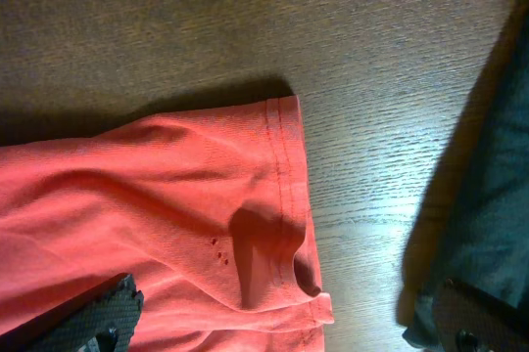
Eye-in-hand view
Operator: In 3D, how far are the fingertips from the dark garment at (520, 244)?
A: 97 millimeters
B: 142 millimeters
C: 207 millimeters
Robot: B
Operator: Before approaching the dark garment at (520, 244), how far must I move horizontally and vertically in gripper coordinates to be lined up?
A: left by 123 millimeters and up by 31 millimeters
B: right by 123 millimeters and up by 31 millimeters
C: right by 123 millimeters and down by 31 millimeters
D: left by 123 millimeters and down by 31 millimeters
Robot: C
